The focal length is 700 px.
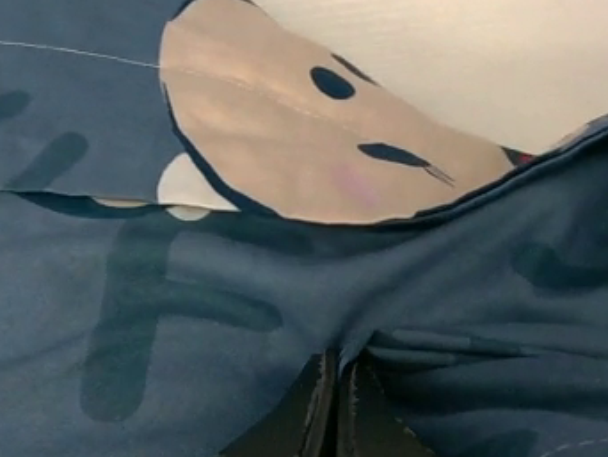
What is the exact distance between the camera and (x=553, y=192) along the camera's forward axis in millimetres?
171

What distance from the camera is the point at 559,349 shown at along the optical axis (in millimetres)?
160

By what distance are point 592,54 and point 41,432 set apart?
0.245 m

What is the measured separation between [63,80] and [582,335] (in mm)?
149

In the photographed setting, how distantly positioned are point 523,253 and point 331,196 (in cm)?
5.0

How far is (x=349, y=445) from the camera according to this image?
9.2 cm

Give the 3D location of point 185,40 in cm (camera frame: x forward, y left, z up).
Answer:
(20.0, 3.2, 5.1)

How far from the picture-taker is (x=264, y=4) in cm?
31.4

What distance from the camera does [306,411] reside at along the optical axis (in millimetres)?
106

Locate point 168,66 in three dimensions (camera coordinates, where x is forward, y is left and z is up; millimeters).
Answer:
(196, 36, 43)

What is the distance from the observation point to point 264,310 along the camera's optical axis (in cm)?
16.5

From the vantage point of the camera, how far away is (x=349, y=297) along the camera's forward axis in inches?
6.28

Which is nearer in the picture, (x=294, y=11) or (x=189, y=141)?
(x=189, y=141)

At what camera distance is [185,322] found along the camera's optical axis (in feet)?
0.545

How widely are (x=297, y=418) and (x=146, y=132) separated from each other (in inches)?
4.23

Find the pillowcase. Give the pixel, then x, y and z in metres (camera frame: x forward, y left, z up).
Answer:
[36, 313], at (0.174, 0.064, -0.021)

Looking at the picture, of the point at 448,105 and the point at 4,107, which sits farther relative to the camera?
the point at 448,105
